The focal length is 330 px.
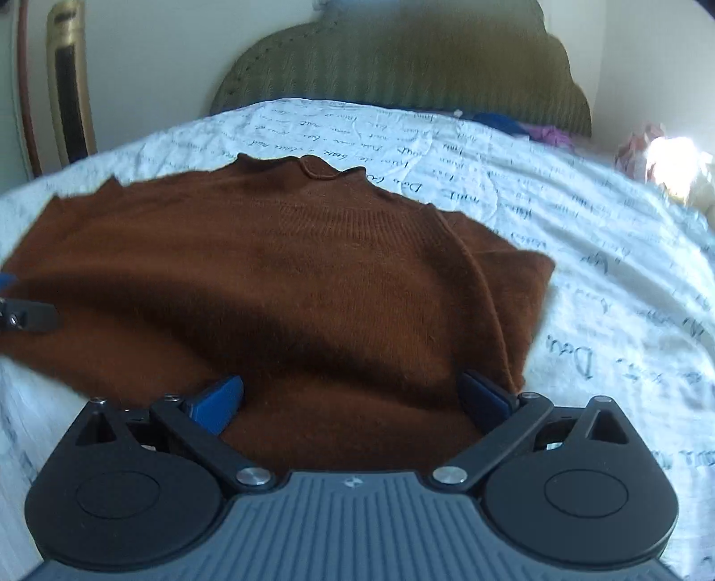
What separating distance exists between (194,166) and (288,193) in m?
0.176

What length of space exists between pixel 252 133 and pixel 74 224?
337 mm

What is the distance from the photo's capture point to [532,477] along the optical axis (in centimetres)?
5.2

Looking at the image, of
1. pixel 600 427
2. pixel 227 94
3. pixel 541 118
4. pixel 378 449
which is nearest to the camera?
pixel 600 427

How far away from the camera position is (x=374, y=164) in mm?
395

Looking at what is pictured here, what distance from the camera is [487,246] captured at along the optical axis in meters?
0.240

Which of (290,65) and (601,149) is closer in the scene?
(290,65)

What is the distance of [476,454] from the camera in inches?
2.53

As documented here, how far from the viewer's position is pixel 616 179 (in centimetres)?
43.8

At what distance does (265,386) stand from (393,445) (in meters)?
0.060

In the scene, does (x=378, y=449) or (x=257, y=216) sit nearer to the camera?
(x=378, y=449)

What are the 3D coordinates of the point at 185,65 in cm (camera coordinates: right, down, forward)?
(-57.2, -79.7, 82.0)

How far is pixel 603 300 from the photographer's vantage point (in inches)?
7.99

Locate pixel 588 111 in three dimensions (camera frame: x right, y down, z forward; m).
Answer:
(1.488, -1.189, 1.469)

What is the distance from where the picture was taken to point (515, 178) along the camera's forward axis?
16.08 inches

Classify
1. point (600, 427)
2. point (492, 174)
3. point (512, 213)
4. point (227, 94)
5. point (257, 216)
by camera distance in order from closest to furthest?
point (600, 427)
point (257, 216)
point (512, 213)
point (492, 174)
point (227, 94)

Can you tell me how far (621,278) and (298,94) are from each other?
1132 millimetres

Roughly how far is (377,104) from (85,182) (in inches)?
42.55

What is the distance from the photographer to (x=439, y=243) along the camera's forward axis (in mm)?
216

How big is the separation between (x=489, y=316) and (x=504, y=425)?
0.293 ft

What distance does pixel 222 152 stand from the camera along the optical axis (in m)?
0.414

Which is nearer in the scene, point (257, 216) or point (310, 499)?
point (310, 499)

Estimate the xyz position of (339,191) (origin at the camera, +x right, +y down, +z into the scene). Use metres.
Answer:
(-0.013, -0.101, 0.303)
